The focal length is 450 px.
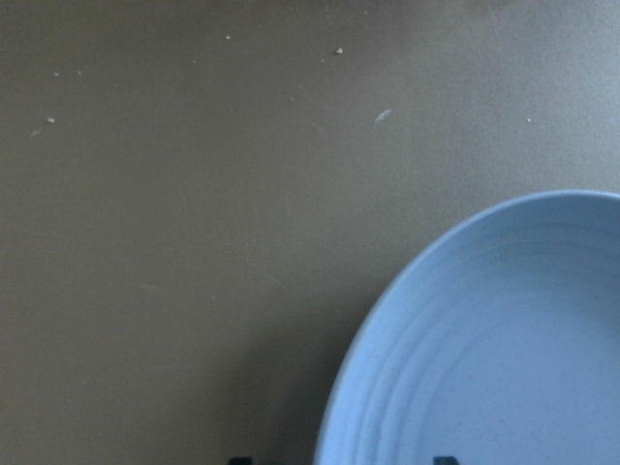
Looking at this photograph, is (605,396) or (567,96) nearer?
(605,396)

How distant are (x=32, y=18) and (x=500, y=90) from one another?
0.204 metres

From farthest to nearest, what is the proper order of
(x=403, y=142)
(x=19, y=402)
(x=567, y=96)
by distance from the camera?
1. (x=567, y=96)
2. (x=403, y=142)
3. (x=19, y=402)

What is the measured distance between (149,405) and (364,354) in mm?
76

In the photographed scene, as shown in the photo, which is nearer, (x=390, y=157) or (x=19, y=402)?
(x=19, y=402)

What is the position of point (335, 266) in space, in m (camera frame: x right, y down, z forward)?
(0.010, 0.013, 0.180)

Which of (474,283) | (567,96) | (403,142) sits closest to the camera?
(474,283)

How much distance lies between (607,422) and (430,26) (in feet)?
0.630

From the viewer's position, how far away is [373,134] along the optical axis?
0.196 meters

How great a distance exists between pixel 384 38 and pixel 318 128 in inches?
2.26

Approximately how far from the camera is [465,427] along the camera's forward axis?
0.175 metres

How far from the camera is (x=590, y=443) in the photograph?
0.603ft

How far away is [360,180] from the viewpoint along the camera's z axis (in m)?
0.190

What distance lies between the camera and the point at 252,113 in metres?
0.185

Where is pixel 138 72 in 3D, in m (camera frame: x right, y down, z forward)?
(-0.068, -0.065, 0.178)

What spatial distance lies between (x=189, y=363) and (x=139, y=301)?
0.028 meters

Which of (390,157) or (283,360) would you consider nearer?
(283,360)

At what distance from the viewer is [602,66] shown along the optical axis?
23.3 centimetres

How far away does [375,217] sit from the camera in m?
0.188

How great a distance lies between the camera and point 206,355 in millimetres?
162

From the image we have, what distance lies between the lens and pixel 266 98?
18.8 cm

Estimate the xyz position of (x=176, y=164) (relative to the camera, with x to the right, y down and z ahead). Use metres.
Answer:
(-0.052, -0.027, 0.174)

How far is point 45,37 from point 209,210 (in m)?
0.093
